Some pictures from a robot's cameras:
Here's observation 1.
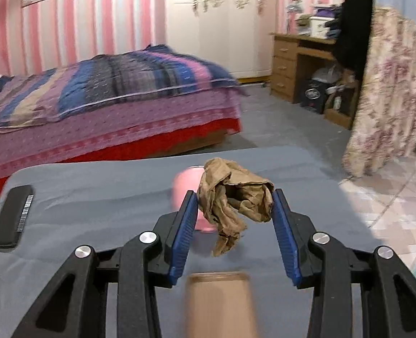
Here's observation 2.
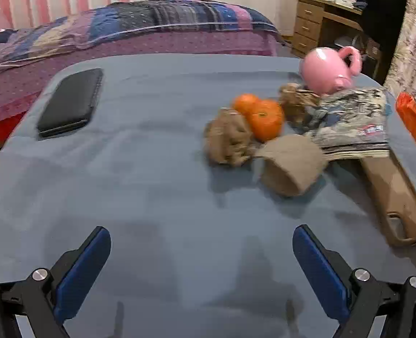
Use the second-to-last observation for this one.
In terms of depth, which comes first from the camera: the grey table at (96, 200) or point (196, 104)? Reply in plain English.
That's the grey table at (96, 200).

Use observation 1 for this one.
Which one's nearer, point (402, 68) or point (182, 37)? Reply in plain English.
The closer one is point (402, 68).

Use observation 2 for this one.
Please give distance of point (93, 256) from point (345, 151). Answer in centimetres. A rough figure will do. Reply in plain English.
That's roughly 20 centimeters.

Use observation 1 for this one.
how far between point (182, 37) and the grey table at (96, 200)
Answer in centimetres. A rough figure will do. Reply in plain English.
Around 239 centimeters.

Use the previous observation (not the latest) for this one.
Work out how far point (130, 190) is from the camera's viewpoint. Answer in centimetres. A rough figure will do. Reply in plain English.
The depth is 38 centimeters.

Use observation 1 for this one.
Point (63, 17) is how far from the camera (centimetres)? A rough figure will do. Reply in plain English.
Estimated at 187 centimeters.

